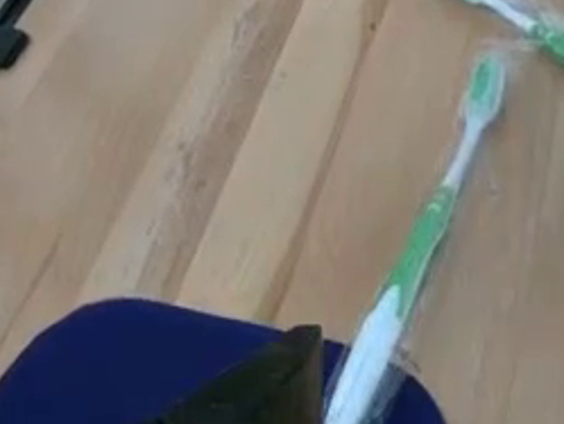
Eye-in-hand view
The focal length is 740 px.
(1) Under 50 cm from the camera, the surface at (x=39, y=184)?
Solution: yes
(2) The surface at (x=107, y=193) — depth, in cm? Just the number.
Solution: 35.7
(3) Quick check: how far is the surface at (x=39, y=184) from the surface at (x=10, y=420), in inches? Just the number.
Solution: 4.7
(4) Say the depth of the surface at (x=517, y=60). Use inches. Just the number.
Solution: 12.5
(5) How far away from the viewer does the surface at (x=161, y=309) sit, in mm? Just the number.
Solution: 307
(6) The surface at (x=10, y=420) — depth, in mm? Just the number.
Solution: 300
